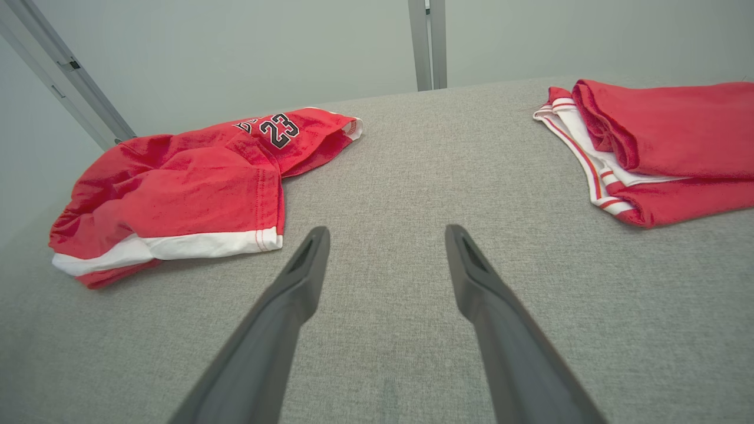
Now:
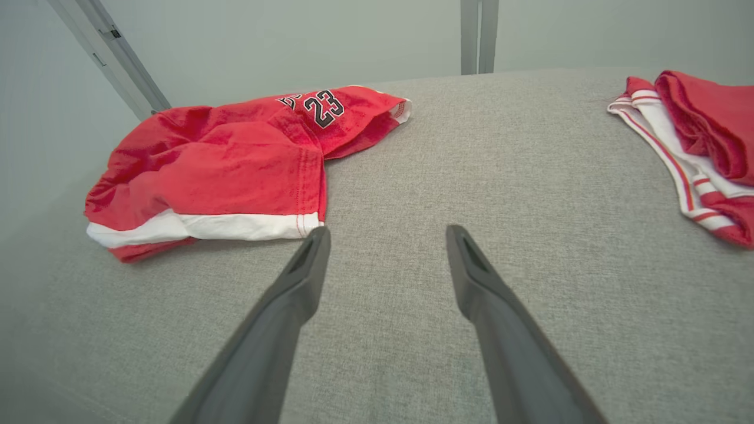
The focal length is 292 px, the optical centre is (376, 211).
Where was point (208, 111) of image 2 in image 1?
[169, 138]
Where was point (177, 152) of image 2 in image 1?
[139, 179]
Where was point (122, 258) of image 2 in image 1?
[89, 284]
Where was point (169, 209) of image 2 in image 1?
[134, 234]
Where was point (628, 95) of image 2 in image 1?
[550, 103]
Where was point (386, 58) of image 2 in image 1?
[346, 78]
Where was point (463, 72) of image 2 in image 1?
[418, 88]
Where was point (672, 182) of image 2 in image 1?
[584, 176]
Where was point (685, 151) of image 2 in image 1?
[596, 148]
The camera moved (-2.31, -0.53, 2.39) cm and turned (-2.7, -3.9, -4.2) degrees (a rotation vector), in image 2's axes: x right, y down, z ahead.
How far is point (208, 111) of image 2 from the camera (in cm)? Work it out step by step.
In image 1: (169, 138)
Lens distortion: small
Without the rotation = (169, 138) rotated by (2.7, 3.9, 4.2) degrees = (201, 113)
Shift in x = 201 - 208 = -7 px, too small to triangulate
Depth: about 31.0 cm
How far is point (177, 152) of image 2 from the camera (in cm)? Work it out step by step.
In image 1: (139, 179)
Lens distortion: small
Without the rotation = (139, 179) rotated by (2.7, 3.9, 4.2) degrees = (172, 151)
Shift in x = 172 - 177 = -5 px, too small to triangulate
Depth: about 27.4 cm
